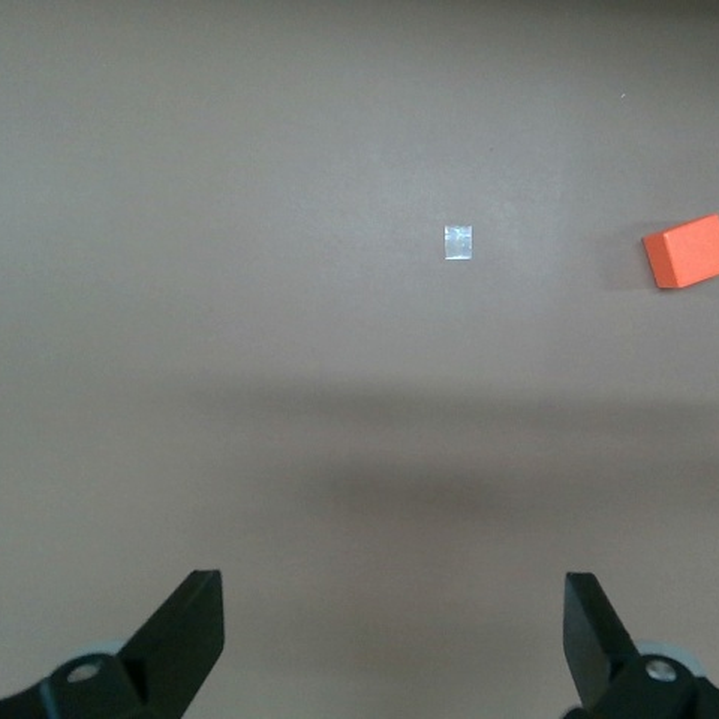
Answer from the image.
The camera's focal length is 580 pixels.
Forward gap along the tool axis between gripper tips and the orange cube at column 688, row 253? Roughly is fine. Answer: About 33cm.
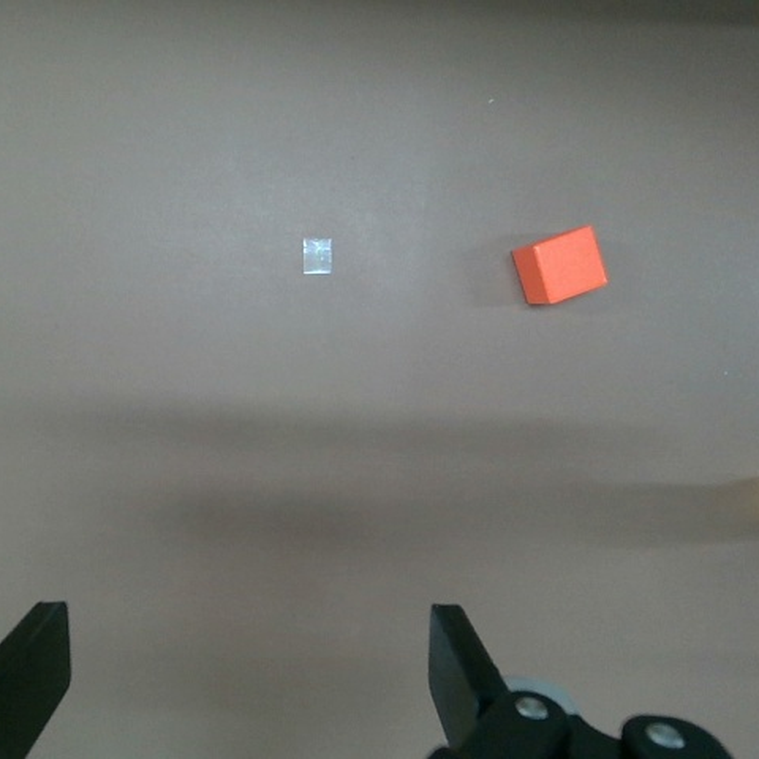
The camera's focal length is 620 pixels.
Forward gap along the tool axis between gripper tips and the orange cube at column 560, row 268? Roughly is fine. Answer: About 33cm.
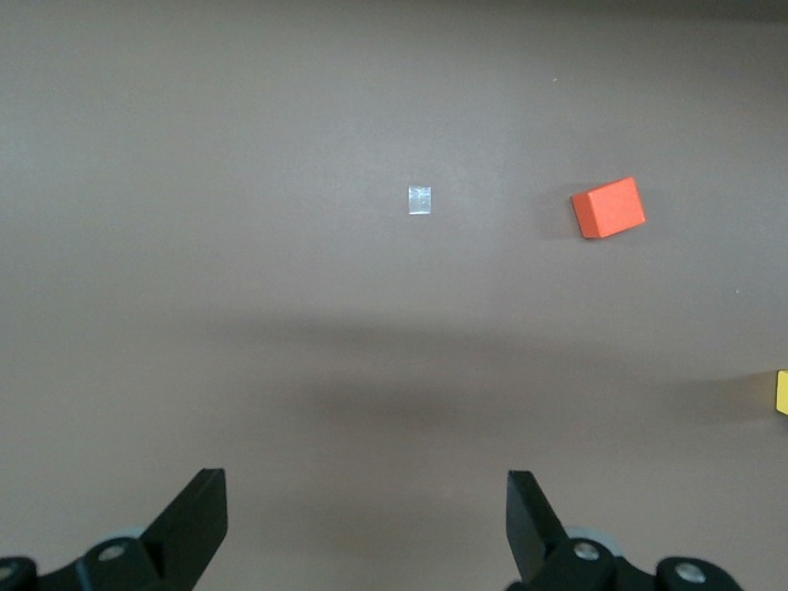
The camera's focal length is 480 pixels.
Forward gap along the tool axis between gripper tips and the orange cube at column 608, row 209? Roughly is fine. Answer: About 33cm.
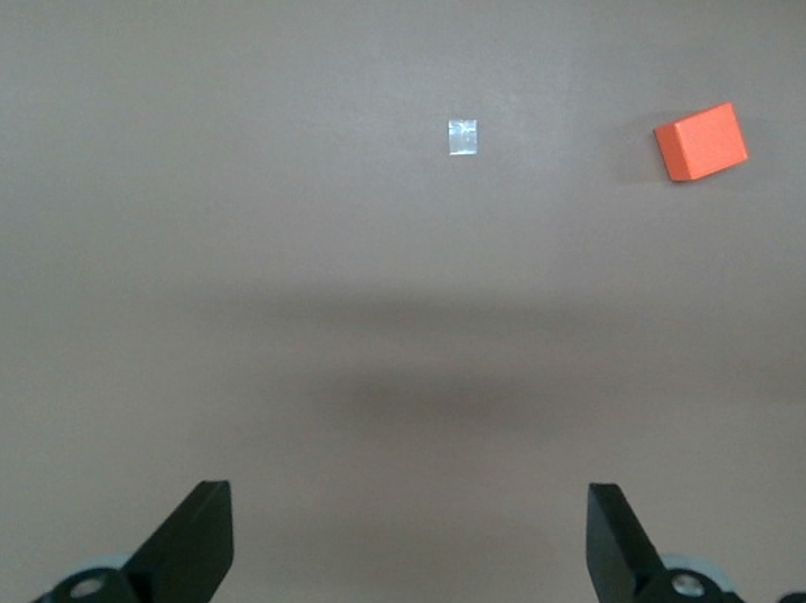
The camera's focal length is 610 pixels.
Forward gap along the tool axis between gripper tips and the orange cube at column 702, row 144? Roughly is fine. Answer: About 33cm.
